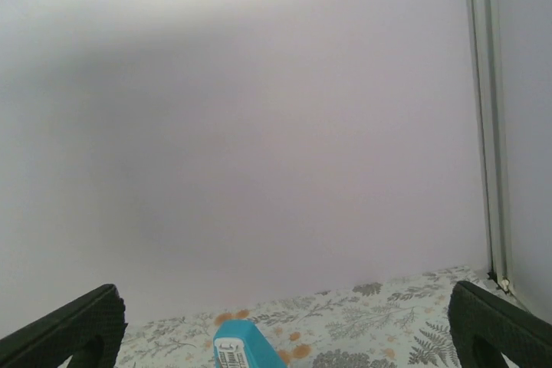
lateral and vertical fingertip move to the blue metronome:
1.8 in left; 8.4 in down.
jaw tips to the blue metronome forward along the gripper's axis:
6.0 in.
